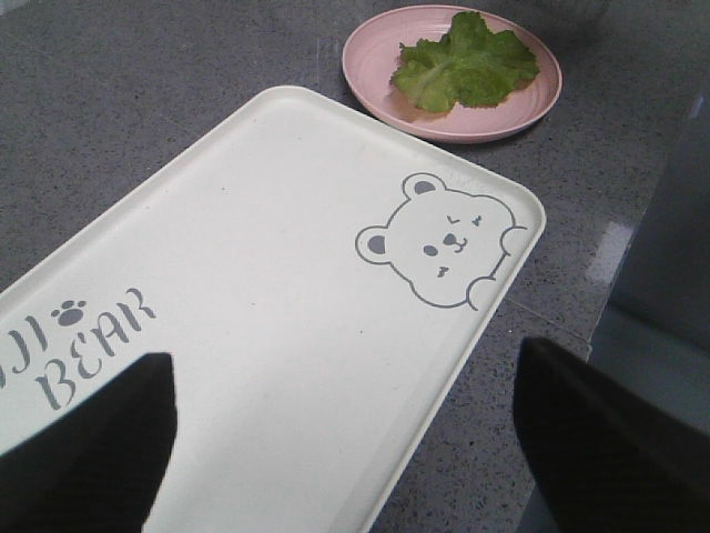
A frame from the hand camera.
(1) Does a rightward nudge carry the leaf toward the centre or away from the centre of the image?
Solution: Away from the centre
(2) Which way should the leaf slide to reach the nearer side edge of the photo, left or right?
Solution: Right
